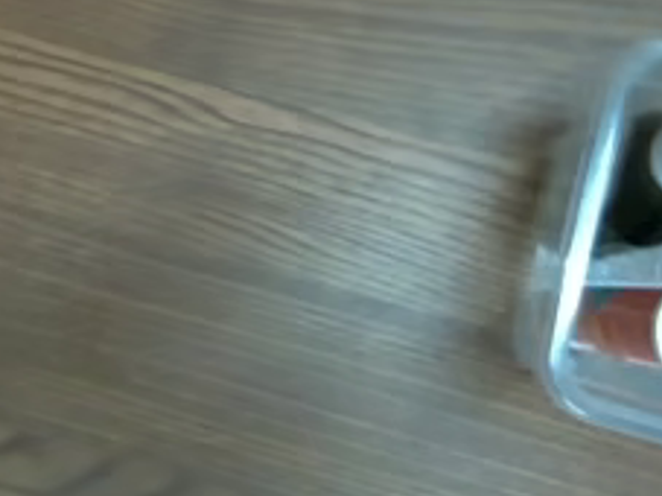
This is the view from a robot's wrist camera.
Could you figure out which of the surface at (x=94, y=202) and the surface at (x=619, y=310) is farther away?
The surface at (x=94, y=202)
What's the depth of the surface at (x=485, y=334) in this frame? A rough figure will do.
410mm
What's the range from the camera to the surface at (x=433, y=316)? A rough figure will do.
409mm
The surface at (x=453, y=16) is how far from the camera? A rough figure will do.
416mm
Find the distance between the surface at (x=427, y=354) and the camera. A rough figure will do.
408mm
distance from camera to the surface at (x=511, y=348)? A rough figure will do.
410mm
